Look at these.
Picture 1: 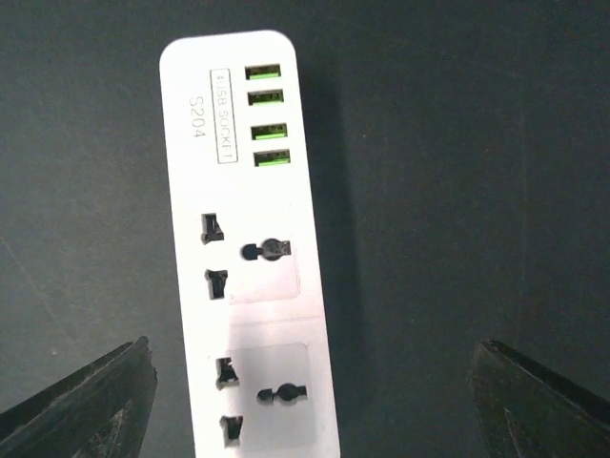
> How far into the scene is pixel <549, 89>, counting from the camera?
About 164 mm
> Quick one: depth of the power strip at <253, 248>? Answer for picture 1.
About 128 mm
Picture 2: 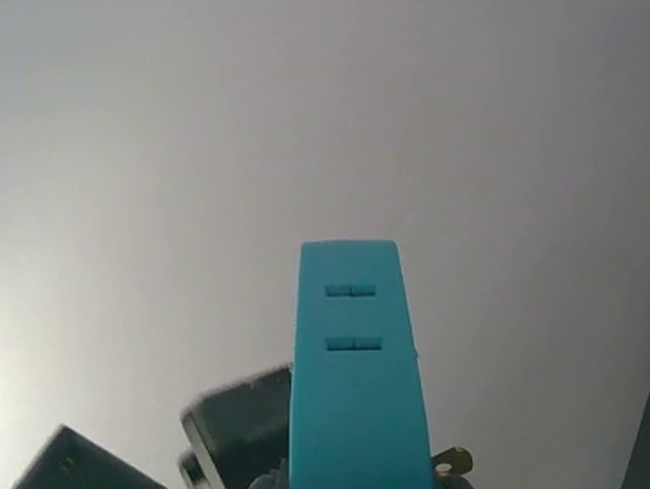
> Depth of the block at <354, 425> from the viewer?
About 82 mm
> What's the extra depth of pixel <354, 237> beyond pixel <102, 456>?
About 405 mm
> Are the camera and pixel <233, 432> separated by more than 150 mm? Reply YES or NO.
YES
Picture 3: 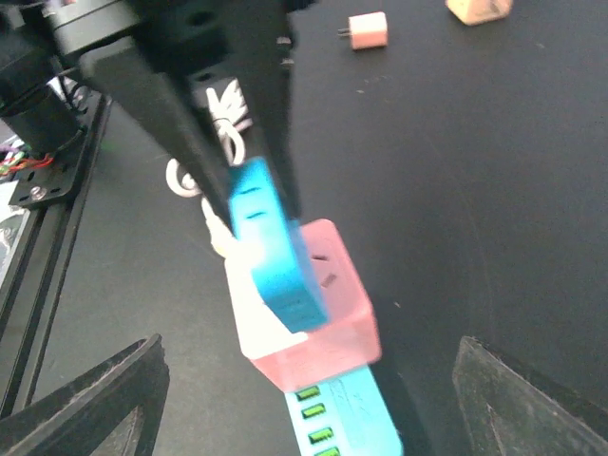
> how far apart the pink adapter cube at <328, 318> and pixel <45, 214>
About 368 mm
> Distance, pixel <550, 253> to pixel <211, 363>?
About 247 mm
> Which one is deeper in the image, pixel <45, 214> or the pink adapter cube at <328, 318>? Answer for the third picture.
Pixel <45, 214>
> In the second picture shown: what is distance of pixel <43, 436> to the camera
About 743 mm
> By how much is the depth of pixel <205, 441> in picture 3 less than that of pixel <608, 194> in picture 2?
473 mm
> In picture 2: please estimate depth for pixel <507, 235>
About 705 mm
